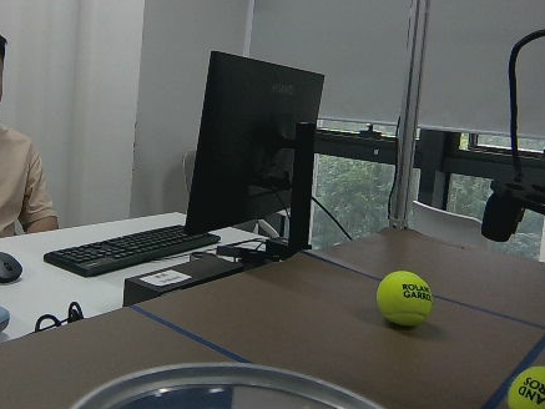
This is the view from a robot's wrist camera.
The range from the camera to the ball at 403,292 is 718 mm.
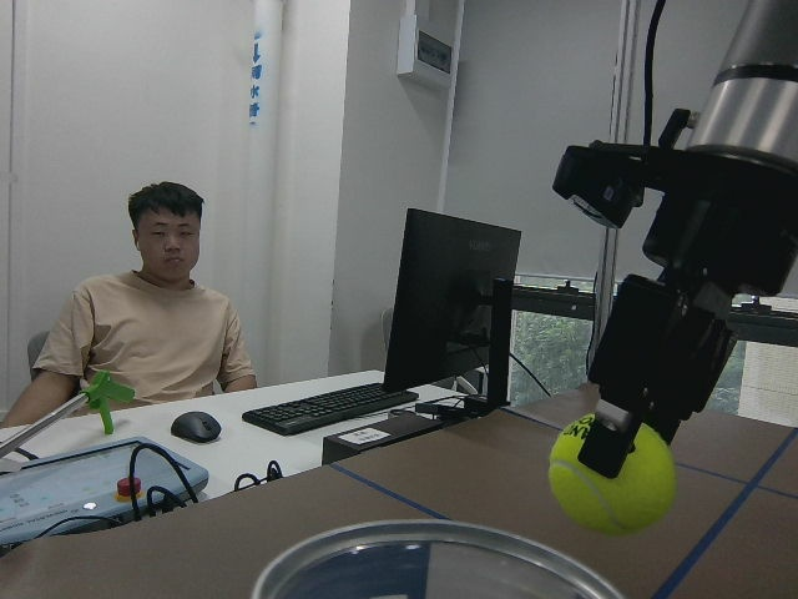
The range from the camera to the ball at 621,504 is 308 mm.
